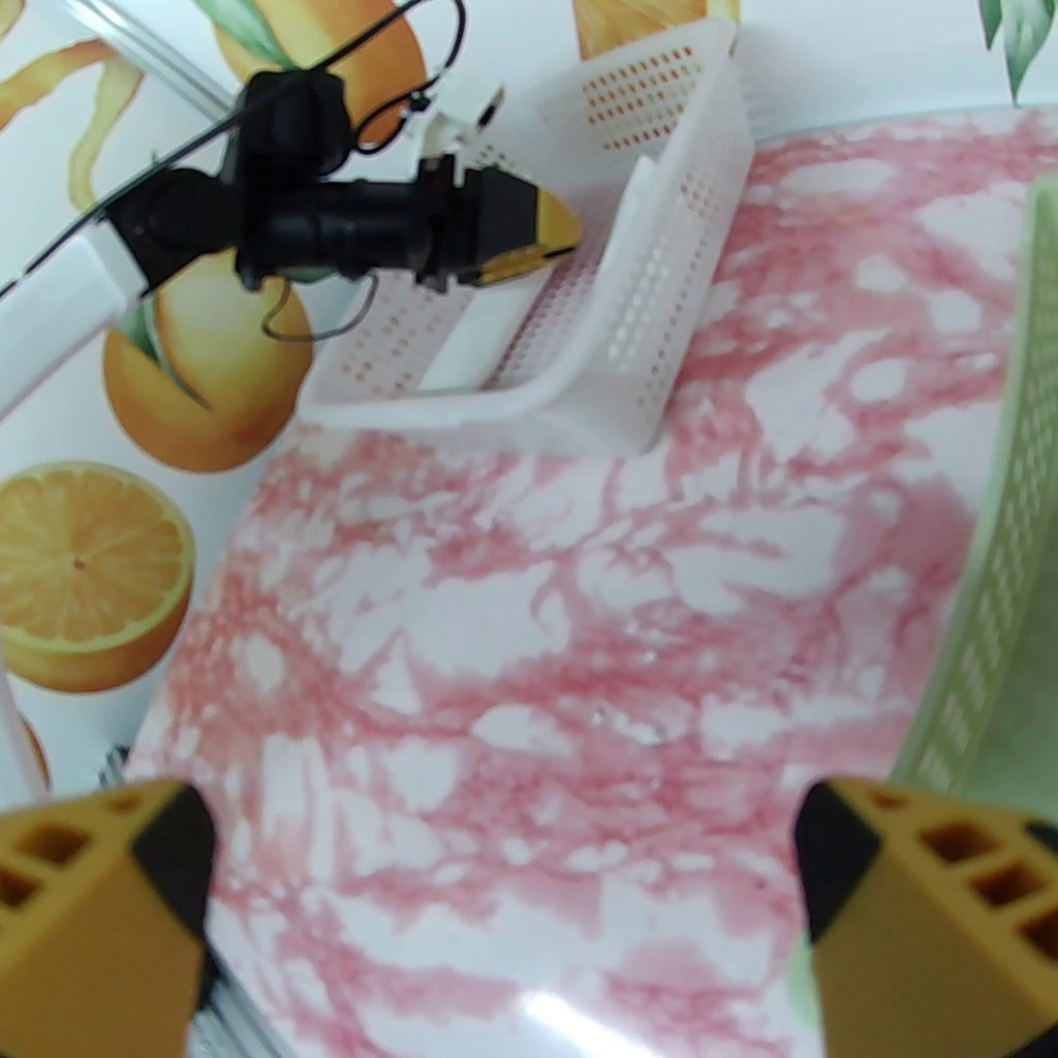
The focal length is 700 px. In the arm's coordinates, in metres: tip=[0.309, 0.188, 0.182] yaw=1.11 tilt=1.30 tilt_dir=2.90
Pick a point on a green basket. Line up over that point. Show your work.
Green basket: at (1031, 435)
Going straight down, the gripper lands at: (825, 900)
Gap right in the picture ≈ 0.124 m
Gap up in the picture ≈ 0.105 m
Picture right, in the arm's axes = (cos(yaw), sin(yaw)) = (cos(1.11), sin(1.11)) = (0.445, 0.896)
Picture up, in the arm's axes = (-sin(yaw), cos(yaw)) = (-0.896, 0.445)
Move = gap right × picture right + gap up × picture up = 0.124 × (0.445, 0.896) + 0.105 × (-0.896, 0.445) = (-0.039, 0.158) m
New position = tip + move = (0.309, 0.188) + (-0.039, 0.158) = (0.270, 0.346) m
Length of the move = √((-0.039)² + 0.158²) = 0.163 m
Lined up before moving (within 0.02 m)? 0.163 ≥ 0.02, so no
